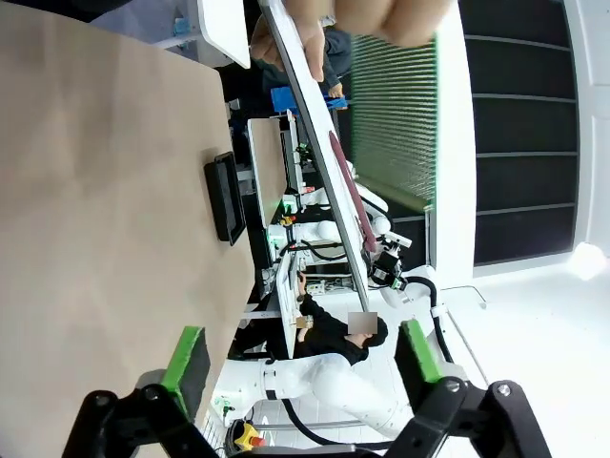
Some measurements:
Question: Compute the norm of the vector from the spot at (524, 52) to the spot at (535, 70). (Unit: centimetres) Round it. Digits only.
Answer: 29

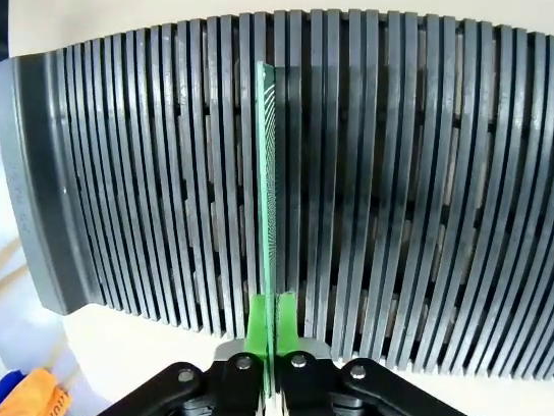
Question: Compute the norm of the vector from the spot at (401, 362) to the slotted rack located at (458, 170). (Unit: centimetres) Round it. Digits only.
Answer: 11

